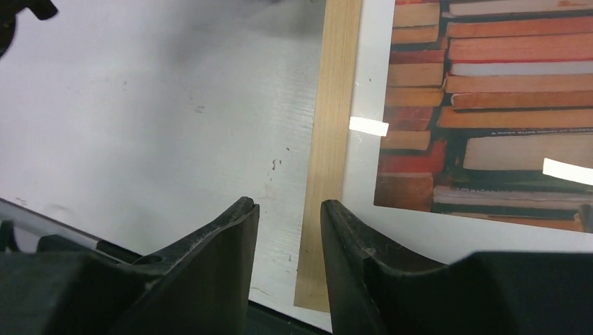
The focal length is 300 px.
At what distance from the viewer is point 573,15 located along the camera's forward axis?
16.4cm

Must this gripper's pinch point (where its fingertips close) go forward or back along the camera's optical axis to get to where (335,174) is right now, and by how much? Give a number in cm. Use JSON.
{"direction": "forward", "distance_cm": 2.2}

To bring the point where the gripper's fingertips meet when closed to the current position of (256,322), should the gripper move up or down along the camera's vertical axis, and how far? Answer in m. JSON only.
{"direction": "down", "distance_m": 0.102}

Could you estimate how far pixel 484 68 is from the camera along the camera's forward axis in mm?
167

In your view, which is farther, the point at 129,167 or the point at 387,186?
the point at 129,167

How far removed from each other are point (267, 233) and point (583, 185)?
0.20 m

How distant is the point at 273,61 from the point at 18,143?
0.30m

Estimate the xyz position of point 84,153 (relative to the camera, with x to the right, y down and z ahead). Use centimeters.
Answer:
(-20.5, -1.3, 29.3)

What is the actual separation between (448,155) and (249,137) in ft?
0.47

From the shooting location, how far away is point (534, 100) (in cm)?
16.5

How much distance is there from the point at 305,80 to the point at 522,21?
135mm

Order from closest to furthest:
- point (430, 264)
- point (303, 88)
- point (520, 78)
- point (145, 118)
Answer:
point (430, 264) < point (520, 78) < point (303, 88) < point (145, 118)

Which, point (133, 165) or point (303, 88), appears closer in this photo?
point (303, 88)

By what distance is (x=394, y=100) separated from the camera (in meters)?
0.17

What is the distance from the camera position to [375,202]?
6.71 inches

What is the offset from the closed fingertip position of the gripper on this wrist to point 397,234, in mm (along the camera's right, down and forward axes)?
(61, 19, 20)

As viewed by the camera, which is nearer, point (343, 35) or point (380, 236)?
point (380, 236)

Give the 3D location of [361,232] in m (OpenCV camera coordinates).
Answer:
(0.022, 0.021, 0.098)

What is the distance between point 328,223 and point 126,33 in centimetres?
27.7

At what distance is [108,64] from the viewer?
0.947 ft

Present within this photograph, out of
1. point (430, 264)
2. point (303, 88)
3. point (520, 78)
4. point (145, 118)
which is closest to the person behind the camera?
point (430, 264)

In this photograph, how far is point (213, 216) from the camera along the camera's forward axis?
0.816ft

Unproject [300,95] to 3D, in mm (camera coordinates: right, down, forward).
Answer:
(5, -54, 231)

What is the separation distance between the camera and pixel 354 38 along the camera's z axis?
17.1cm

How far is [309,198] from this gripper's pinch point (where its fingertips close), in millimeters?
26

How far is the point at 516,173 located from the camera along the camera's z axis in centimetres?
16.5

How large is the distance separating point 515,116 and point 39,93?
0.42 meters
